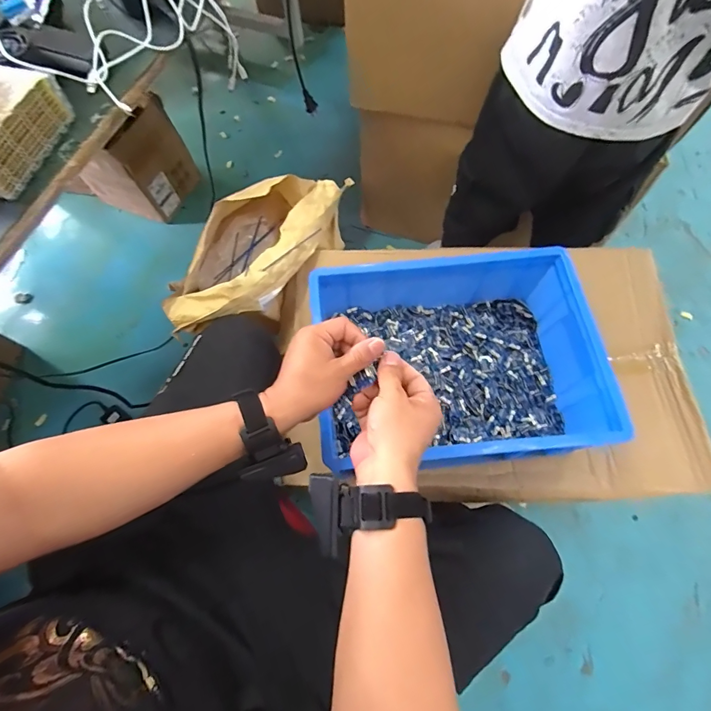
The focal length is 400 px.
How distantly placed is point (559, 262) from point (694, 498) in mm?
762

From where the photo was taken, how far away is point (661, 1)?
0.44m

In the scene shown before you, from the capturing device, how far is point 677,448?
600mm

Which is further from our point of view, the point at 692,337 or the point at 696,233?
the point at 696,233

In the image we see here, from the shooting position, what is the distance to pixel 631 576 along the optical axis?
0.92 metres

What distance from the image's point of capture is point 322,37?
63.22 inches

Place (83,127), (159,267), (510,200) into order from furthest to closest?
1. (159,267)
2. (510,200)
3. (83,127)

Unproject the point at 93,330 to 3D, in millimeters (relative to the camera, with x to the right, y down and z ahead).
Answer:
(-778, -74, 1187)

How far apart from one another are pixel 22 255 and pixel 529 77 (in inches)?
59.20

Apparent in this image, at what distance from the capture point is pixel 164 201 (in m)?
1.26

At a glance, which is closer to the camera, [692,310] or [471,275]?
[471,275]

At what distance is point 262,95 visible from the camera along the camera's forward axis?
147.7cm

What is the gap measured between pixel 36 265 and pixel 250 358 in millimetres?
972

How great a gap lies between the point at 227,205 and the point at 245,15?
1297 mm

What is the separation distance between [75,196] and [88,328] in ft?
1.62

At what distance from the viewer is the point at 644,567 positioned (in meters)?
0.92

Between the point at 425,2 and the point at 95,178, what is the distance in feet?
3.40

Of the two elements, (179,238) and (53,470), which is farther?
(179,238)

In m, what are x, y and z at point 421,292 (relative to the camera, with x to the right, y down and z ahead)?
(0.111, -0.106, 0.677)

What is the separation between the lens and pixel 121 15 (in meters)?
0.54

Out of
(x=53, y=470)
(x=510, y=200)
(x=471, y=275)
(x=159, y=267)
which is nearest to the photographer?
(x=53, y=470)

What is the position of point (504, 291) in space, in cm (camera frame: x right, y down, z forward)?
(26.2, -11.3, 70.2)

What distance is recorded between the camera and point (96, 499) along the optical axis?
1.109 feet
